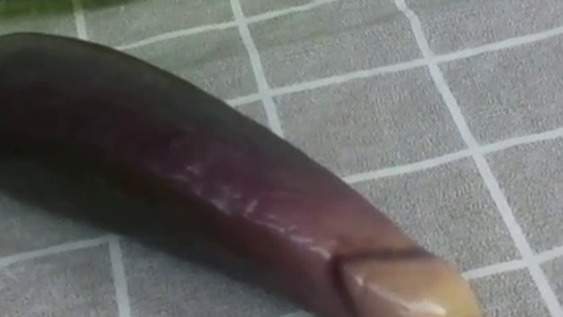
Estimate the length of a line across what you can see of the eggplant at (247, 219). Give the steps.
Physical span ≈ 3.3 cm
Endpoints: (223, 274), (283, 140)
Span in pixels = √((283 − 223)² + (274 − 140)²) = 147 px
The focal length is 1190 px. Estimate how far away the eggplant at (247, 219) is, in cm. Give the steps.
Depth = focal length × physical span / span in pixels = 1190 × 3.3 / 147 = 26.7 cm
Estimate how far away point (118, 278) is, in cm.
29.0
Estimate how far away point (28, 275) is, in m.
0.295
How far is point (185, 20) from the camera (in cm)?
36.3
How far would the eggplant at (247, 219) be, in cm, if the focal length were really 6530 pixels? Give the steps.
Depth = focal length × physical span / span in pixels = 6530 × 3.3 / 147 = 146.6 cm
